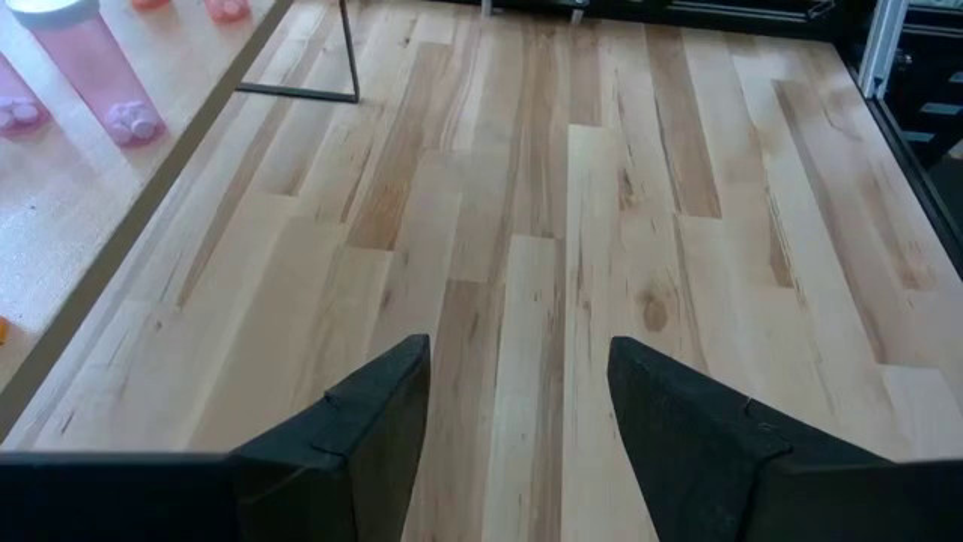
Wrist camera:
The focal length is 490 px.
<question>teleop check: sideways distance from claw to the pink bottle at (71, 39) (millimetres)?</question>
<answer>The arm's lateral step to align the jaws with the pink bottle at (71, 39) is 167 millimeters left.</answer>
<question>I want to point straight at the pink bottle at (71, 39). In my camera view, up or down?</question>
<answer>Going by the hand-eye camera, the hand must shift toward the pink bottle at (71, 39) up.</answer>
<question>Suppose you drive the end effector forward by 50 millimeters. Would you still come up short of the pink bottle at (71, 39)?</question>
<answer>Yes</answer>
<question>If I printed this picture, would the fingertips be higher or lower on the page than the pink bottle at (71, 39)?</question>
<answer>In the picture, the fingertips appear lower than the pink bottle at (71, 39).</answer>
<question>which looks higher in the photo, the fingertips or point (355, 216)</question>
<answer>Point (355, 216) is higher in the photo.</answer>
